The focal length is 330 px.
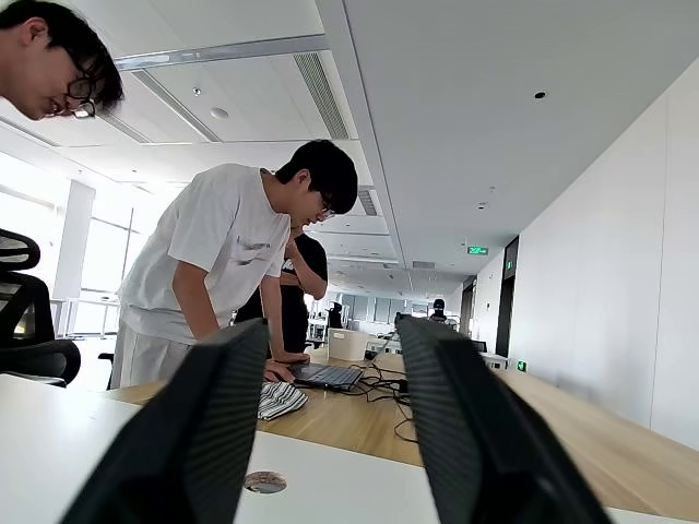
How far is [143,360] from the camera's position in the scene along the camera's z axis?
2.853ft

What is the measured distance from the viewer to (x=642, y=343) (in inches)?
57.73

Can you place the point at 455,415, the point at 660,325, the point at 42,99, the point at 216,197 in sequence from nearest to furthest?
the point at 455,415, the point at 42,99, the point at 216,197, the point at 660,325

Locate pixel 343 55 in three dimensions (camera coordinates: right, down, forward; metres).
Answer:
(-0.016, -1.097, 1.574)

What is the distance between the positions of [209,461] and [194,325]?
831 millimetres

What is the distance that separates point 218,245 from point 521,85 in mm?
1681

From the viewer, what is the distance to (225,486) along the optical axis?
72 millimetres

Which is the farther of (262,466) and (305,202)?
(305,202)

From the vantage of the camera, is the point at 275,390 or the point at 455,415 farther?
the point at 275,390

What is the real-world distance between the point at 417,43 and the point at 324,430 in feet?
5.40

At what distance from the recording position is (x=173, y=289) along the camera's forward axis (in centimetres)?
83.0

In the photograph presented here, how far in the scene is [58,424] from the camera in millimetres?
438

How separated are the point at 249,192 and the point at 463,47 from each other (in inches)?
49.44

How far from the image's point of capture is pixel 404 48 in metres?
1.50

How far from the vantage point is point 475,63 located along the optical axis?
1.54 metres

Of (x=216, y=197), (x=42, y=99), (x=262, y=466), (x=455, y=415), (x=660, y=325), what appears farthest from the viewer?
(x=660, y=325)

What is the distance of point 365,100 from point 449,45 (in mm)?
535

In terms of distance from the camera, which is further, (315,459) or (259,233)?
(259,233)

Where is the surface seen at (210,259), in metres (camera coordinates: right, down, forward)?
(-0.344, -0.068, 0.835)

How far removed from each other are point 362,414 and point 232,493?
0.61 metres

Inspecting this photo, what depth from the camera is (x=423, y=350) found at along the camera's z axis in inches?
3.03

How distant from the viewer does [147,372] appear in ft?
2.86

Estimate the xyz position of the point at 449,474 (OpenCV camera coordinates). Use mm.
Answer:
(20, 37, 66)
